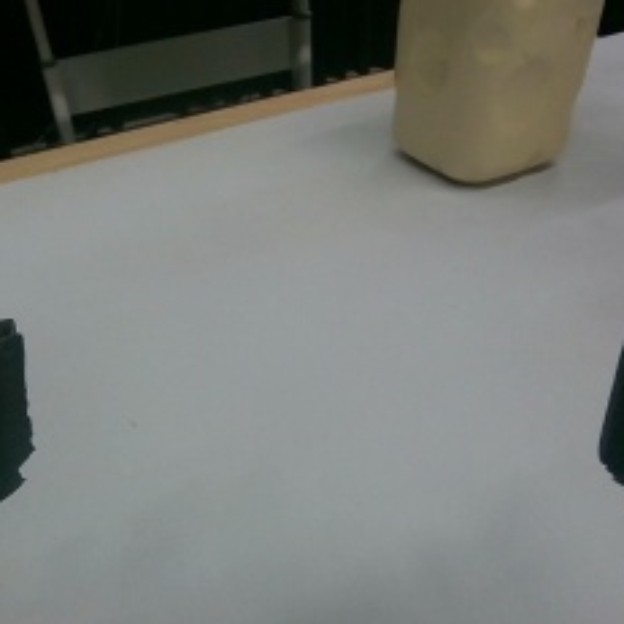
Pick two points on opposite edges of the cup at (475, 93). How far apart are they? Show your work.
Real size ≈ 9.7 cm
Edges: (395, 93), (576, 93)
Apparent size = 576 - 395 = 181 px
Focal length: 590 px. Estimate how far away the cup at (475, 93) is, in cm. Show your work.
Distance from the camera = focal length · real size / apparent size = 590 · 9.7 / 181 = 31.6 cm
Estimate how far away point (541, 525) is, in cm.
17.0
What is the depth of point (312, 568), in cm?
16.5
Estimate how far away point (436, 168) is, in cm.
34.4
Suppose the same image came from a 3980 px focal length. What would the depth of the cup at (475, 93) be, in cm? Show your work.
Distance from the camera = focal length · real size / apparent size = 3980 · 9.7 / 181 = 213.3 cm
